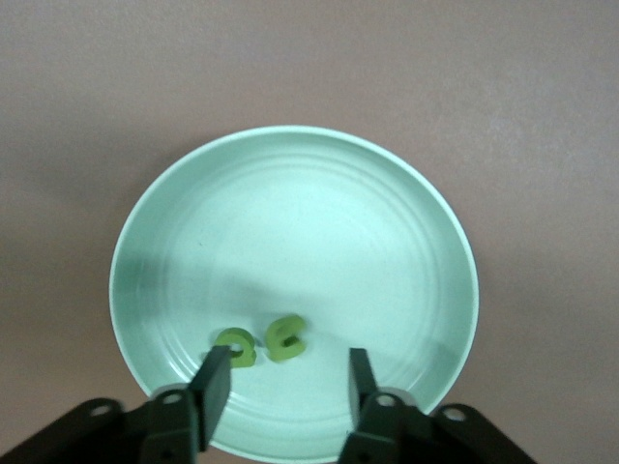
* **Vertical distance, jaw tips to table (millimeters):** 61
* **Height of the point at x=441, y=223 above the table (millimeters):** 18
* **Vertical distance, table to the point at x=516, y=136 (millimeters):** 0
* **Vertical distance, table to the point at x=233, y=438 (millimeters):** 18
